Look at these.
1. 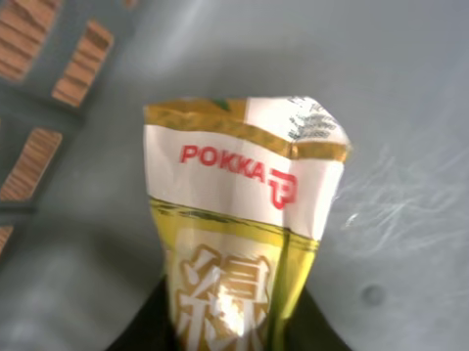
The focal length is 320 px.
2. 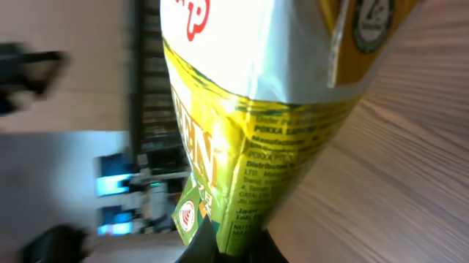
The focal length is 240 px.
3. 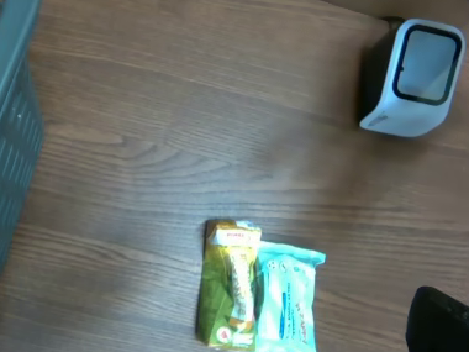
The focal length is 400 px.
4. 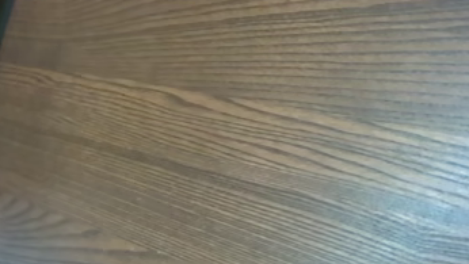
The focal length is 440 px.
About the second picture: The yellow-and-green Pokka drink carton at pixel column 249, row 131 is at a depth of 56 mm.
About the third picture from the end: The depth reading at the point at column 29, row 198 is 3178 mm.
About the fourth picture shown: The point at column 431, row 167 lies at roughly 327 mm from the camera.
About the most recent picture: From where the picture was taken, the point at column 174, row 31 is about 478 mm away.
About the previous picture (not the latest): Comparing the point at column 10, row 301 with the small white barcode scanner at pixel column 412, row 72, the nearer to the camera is the point at column 10, row 301.
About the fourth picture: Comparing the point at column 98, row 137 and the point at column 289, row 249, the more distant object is the point at column 98, row 137.
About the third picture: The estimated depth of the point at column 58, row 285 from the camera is 420 mm.
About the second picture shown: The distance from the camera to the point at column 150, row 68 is 440 mm.
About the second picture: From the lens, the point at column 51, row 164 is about 3166 mm away.
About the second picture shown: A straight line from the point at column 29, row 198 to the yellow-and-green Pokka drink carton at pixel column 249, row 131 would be 4254 mm long.
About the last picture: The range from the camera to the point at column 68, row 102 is 532 mm.
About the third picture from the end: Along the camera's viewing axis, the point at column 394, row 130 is 282 mm out.
